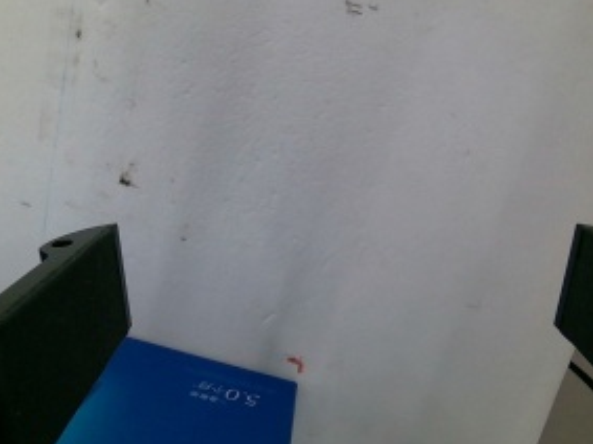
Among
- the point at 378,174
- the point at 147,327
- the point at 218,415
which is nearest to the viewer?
the point at 218,415

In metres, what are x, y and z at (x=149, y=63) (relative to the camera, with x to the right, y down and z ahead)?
(-0.074, -0.080, 0.231)

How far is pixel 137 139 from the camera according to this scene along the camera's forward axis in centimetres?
23.7

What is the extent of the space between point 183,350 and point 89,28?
6.95 inches

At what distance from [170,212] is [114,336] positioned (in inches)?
6.11

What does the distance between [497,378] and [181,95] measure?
0.23 meters

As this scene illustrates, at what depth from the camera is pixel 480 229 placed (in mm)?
235

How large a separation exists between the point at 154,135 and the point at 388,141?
0.395ft

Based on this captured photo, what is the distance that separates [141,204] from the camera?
0.24 metres

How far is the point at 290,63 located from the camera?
0.23 meters

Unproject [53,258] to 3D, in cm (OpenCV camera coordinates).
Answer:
(-4.3, 0.7, 8.1)

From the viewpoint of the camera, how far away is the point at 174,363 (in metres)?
0.24

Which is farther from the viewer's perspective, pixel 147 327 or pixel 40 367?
pixel 147 327

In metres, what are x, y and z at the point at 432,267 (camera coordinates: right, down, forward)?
(0.072, 0.024, 0.240)

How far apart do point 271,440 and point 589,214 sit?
19.4cm

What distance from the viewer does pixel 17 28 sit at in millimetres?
231

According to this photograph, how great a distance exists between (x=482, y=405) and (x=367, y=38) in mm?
207

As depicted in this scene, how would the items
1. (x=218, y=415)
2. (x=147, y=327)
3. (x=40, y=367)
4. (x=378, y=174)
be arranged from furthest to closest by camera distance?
(x=147, y=327) → (x=378, y=174) → (x=218, y=415) → (x=40, y=367)

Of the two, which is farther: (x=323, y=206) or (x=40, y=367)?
(x=323, y=206)

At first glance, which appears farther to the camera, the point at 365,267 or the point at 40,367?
the point at 365,267

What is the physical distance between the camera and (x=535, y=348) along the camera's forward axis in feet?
0.80

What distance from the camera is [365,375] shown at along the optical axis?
252mm

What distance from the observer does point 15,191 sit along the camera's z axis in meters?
0.25
